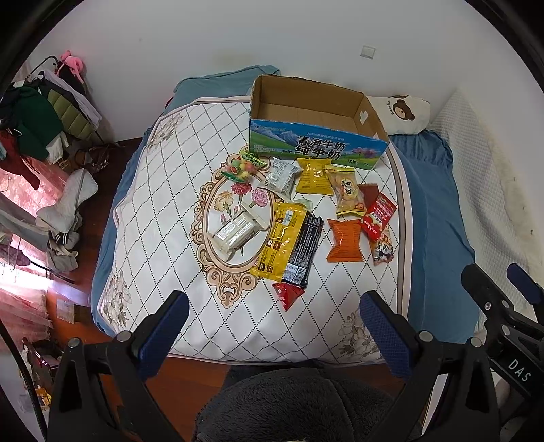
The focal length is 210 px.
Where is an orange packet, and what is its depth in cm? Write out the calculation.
Location: (345, 240)
Opposite edges: (345, 220), (345, 262)
Apparent span = 262 - 220 = 42 px
Physical span ≈ 8.6 cm
Distance = focal length · physical span / apparent span = 210 · 8.6 / 42 = 43.0 cm
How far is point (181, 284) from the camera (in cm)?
36.2
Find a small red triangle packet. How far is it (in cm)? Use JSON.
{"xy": [287, 294], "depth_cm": 36.1}
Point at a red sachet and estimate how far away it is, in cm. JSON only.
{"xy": [377, 213], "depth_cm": 42.9}
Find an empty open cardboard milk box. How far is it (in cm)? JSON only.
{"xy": [316, 116], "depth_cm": 51.2}
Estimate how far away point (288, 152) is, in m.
0.440
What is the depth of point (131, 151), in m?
1.459
